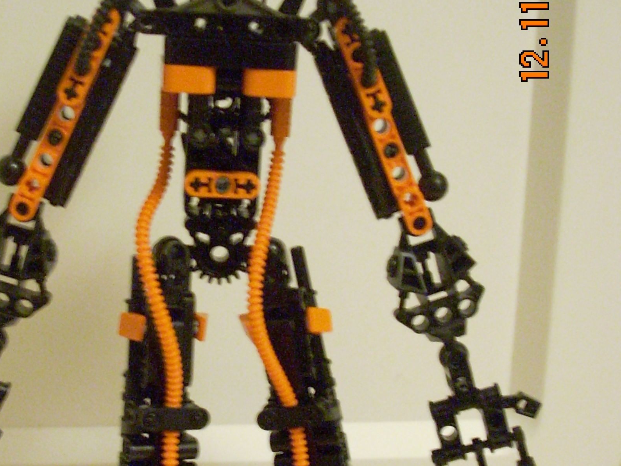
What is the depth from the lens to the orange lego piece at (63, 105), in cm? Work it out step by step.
Opposite edges: (110, 11), (18, 222)
Real size across the view ≈ 6.9 cm
Size in pixels = √((110 − 18)² + (222 − 11)²) = 230 px
Focal length ≈ 1180 px
Distance from the camera = focal length × real size ÷ size in pixels = 1180 × 6.9 ÷ 230 = 35.4 cm
